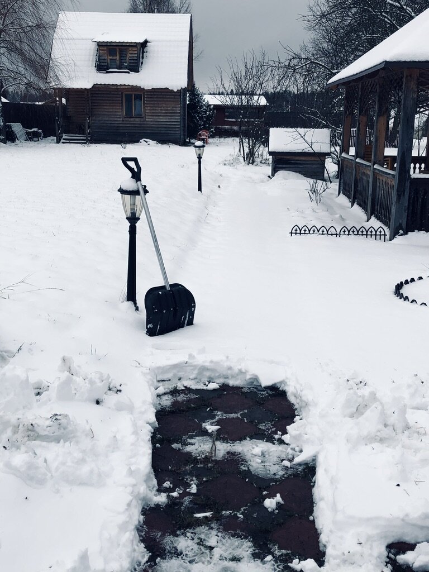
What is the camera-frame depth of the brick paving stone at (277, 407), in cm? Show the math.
Edges: (263, 406), (293, 406)
Real size parallel to the image plane ≈ 22.1 cm
Apparent size = 293 − 263 = 30 px
Focal length ≈ 570 px
Depth = focal length × real size / apparent size = 570 × 22.1 / 30 = 419.9 cm
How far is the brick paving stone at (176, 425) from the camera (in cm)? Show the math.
Edges: (157, 427), (201, 427)
Real size parallel to the image plane ≈ 29.7 cm
Apparent size = 201 − 157 = 44 px
Depth = focal length × real size / apparent size = 570 × 29.7 / 44 = 384.8 cm
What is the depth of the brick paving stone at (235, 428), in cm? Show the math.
Edges: (218, 431), (257, 431)
Real size parallel to the image plane ≈ 26.6 cm
Apparent size = 257 − 218 = 39 px
Depth = focal length × real size / apparent size = 570 × 26.6 / 39 = 388.8 cm
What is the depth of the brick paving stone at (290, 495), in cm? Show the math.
Edges: (269, 493), (312, 493)
Real size parallel to the image plane ≈ 23.4 cm
Apparent size = 312 − 269 = 43 px
Depth = focal length × real size / apparent size = 570 × 23.4 / 43 = 310.2 cm
